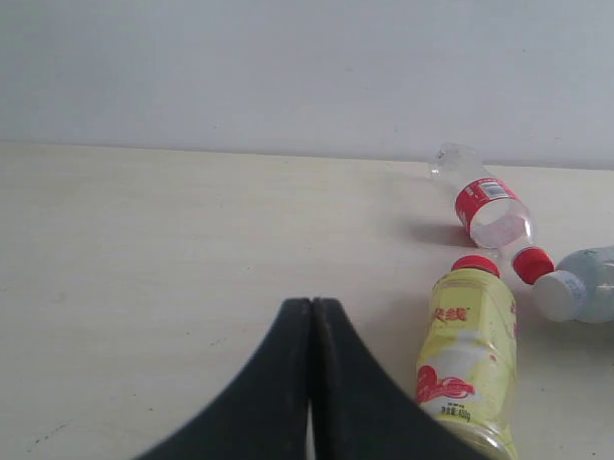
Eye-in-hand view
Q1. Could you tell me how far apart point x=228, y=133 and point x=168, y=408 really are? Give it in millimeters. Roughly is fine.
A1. 417 mm or so.

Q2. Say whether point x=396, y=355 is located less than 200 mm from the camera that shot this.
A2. No.

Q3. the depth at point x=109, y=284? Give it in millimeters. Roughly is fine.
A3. Close to 428 mm.

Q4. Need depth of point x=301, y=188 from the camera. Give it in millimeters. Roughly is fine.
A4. Roughly 609 mm.

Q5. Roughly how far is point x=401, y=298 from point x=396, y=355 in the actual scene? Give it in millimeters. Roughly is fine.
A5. 69 mm or so.

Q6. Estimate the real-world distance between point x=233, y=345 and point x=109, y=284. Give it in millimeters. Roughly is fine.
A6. Roughly 128 mm.

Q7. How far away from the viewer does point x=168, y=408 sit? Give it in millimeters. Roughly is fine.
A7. About 333 mm from the camera.

